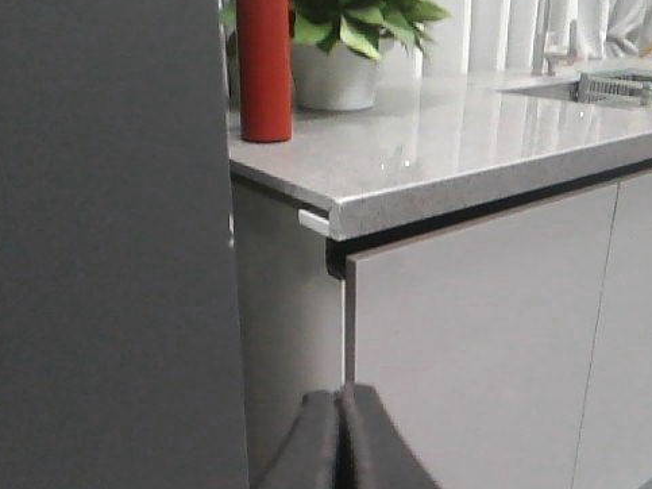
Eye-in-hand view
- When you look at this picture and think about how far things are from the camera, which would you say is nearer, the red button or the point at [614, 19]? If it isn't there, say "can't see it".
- can't see it
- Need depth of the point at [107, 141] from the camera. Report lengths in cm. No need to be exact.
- Maybe 42 cm.
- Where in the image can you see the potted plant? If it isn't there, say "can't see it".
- [343, 15]
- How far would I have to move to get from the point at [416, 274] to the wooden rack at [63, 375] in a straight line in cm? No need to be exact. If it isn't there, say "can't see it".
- can't see it
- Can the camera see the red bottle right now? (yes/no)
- yes
